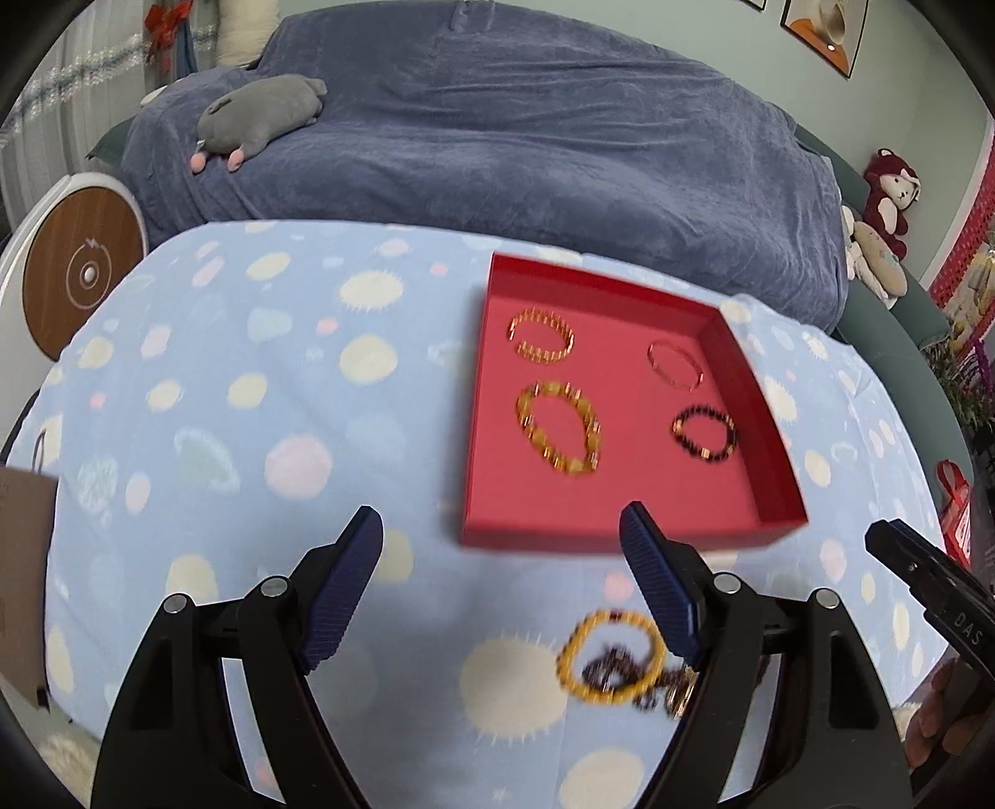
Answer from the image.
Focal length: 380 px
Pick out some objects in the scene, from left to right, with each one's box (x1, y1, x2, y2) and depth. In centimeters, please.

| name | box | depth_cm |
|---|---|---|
| red box | [463, 254, 807, 553] | 23.3 |
| gold bracelet | [508, 308, 574, 365] | 31.0 |
| gold bracelet | [516, 381, 601, 475] | 26.3 |
| gold bracelet | [556, 609, 667, 705] | 17.4 |
| dark brown bead bracelet | [582, 644, 770, 718] | 17.3 |

